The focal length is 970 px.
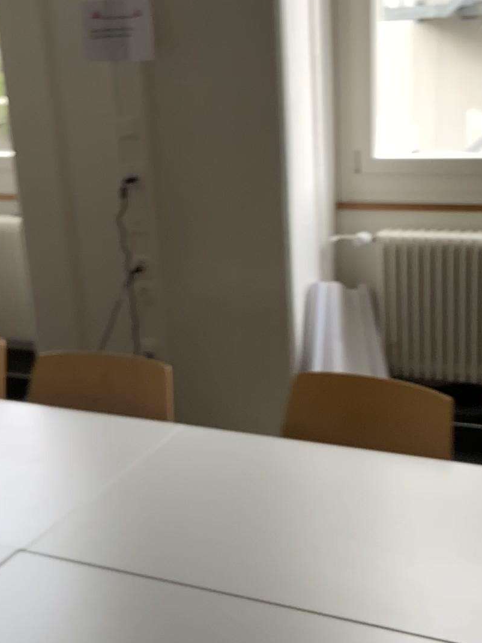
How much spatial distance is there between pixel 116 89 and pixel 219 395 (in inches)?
48.4

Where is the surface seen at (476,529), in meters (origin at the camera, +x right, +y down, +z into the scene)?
(0.42, 0.37, 1.71)

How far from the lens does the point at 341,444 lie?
7.39 feet

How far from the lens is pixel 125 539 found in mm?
1755

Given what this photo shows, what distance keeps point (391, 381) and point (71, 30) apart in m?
2.05

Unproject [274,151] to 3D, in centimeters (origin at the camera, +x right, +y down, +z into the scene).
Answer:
(12, -62, 353)

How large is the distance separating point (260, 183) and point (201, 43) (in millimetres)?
536

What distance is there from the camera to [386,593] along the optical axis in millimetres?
1532

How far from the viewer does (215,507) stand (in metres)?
1.85

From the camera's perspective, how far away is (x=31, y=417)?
236 centimetres

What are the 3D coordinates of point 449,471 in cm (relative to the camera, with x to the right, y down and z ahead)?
(42, 30, 193)

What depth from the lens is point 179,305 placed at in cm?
382

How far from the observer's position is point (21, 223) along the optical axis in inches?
157

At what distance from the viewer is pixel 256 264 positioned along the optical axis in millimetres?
3641

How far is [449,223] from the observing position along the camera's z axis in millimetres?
3818

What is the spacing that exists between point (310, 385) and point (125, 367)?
19.7 inches
